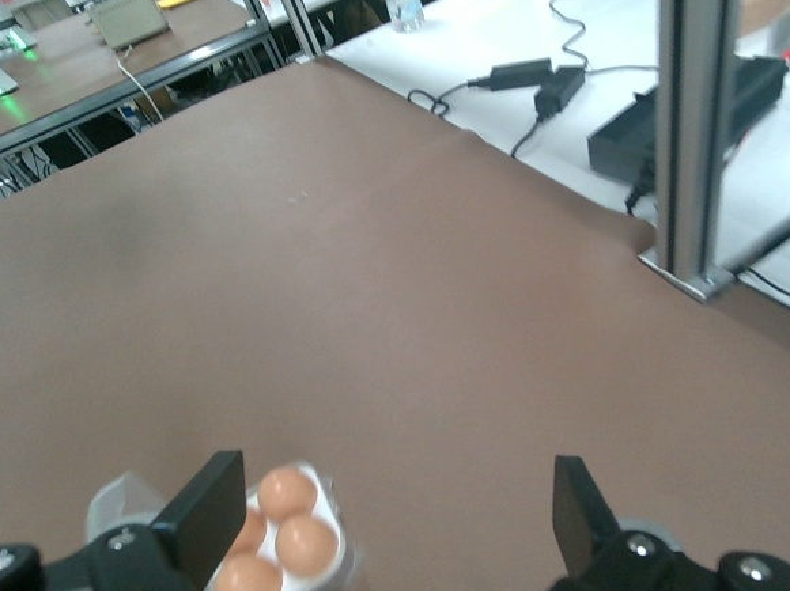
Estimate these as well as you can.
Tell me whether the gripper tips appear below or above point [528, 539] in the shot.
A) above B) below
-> A) above
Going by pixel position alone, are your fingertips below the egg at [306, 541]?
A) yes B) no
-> B) no
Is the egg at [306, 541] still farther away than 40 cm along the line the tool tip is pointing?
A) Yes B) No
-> B) No
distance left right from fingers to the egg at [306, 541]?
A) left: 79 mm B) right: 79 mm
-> A) left: 79 mm
